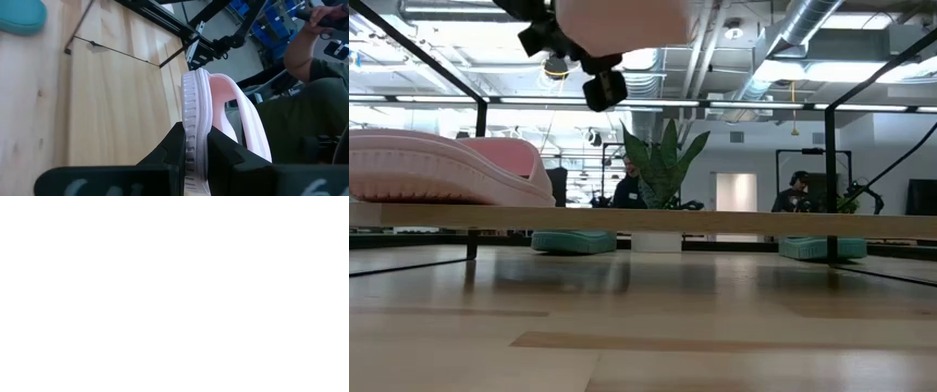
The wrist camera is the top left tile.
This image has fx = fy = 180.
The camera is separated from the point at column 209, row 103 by 3.9 inches.
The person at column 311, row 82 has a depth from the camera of 27.5 inches.
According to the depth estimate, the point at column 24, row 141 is 9.2 inches from the camera.
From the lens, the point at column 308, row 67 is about 27.1 inches away.
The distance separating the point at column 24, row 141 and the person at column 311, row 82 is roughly 34.9 inches.
